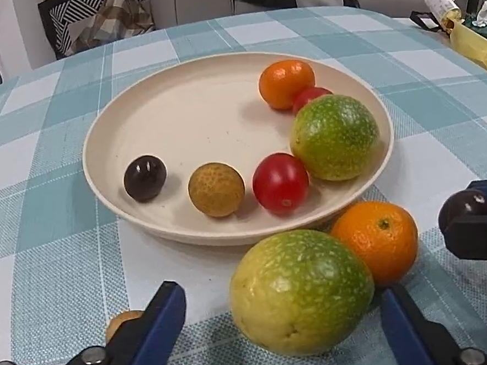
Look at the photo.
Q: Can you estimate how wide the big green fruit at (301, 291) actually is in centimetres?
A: Approximately 5.3 centimeters
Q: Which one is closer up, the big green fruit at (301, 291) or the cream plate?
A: The big green fruit
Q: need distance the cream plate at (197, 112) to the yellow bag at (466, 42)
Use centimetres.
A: Approximately 63.6 centimeters
